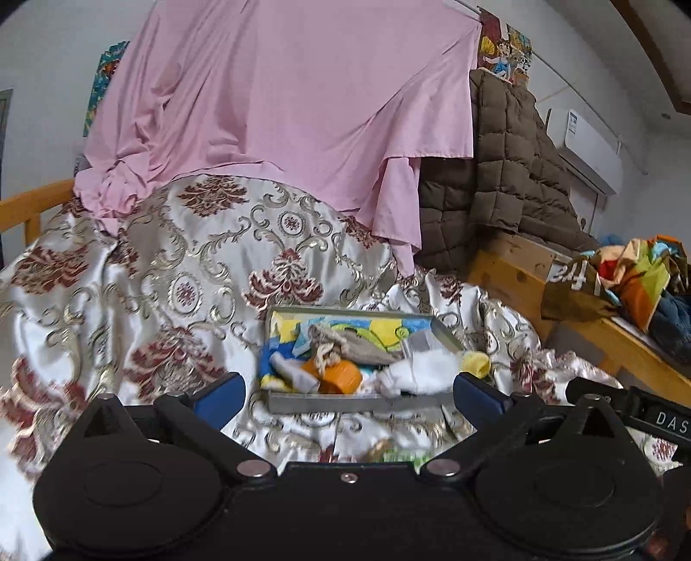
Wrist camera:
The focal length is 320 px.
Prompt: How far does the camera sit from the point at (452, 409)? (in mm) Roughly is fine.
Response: 456

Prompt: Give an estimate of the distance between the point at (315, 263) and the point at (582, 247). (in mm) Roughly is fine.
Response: 786

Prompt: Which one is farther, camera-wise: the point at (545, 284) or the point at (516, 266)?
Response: point at (516, 266)

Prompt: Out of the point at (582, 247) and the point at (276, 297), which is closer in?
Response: point at (276, 297)

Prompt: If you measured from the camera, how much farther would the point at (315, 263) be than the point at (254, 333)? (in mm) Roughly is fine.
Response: 121

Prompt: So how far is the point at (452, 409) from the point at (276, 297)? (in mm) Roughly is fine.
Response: 389

